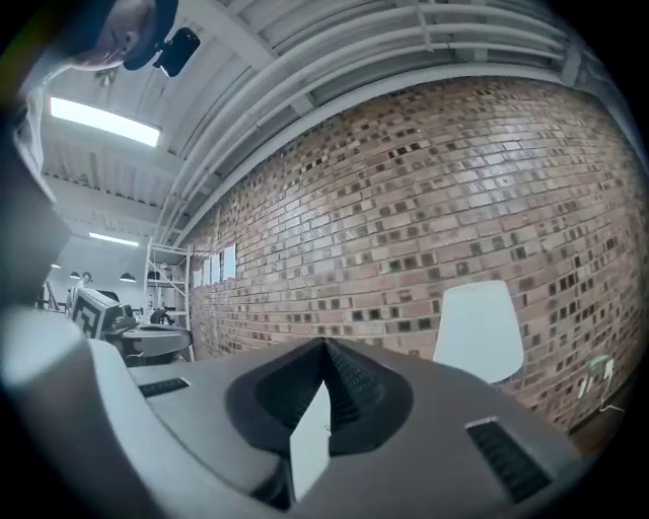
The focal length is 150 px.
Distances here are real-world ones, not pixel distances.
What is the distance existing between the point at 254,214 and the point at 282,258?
49.8cm

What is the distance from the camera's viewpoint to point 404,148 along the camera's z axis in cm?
60.0

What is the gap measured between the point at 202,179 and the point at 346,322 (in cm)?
206.0

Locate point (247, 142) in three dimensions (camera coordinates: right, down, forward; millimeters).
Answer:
(-767, -1144, 1229)

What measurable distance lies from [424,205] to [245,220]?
3.913 feet

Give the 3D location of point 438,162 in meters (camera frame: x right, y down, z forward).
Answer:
(0.508, -0.412, 0.515)

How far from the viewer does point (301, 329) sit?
0.727 m

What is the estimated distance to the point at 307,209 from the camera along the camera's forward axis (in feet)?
2.706

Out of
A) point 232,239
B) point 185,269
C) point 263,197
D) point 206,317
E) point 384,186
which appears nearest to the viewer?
point 384,186

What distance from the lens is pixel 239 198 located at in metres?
1.256

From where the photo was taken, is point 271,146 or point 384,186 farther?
point 271,146

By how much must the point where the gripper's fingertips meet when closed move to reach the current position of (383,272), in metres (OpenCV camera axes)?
(0.248, 0.014, 0.478)

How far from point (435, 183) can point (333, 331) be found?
787 millimetres

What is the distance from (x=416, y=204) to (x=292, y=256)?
656 mm

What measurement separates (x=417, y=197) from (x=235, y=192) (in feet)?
5.040

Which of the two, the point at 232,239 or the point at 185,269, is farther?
the point at 185,269

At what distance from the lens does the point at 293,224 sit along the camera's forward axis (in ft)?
2.824

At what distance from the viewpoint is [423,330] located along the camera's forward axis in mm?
471

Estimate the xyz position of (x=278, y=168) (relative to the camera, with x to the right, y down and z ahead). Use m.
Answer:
(-0.345, -0.658, 1.033)

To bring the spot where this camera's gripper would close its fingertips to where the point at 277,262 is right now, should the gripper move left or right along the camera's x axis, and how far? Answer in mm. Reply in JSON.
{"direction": "left", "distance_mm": 270}

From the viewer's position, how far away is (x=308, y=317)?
0.719m

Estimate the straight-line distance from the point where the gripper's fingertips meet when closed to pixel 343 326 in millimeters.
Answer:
592

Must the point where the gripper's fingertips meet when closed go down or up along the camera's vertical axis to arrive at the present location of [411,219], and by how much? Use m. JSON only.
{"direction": "up", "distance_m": 0.199}

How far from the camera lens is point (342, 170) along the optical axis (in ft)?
2.475

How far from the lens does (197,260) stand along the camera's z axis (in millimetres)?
1629

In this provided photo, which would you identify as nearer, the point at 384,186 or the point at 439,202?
the point at 439,202

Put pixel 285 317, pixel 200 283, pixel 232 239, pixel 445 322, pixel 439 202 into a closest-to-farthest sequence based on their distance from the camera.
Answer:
pixel 445 322
pixel 439 202
pixel 285 317
pixel 232 239
pixel 200 283
